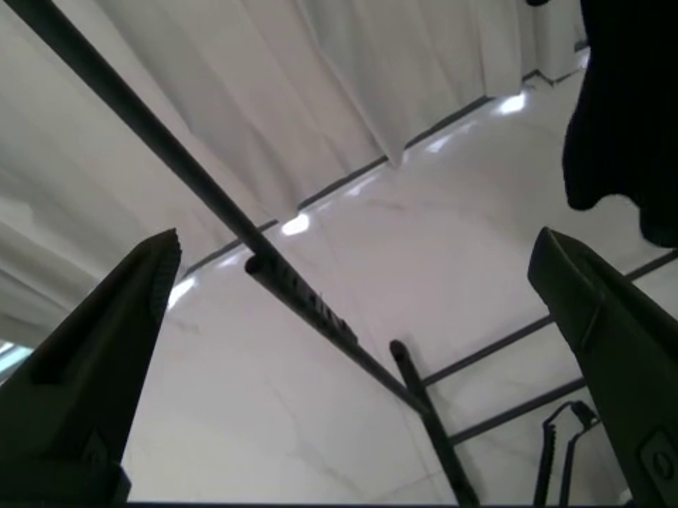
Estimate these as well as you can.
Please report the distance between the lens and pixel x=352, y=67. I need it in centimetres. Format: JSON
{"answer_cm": 128}

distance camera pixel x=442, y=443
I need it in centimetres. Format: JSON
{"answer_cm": 102}

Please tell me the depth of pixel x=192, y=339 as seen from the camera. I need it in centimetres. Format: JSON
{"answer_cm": 150}

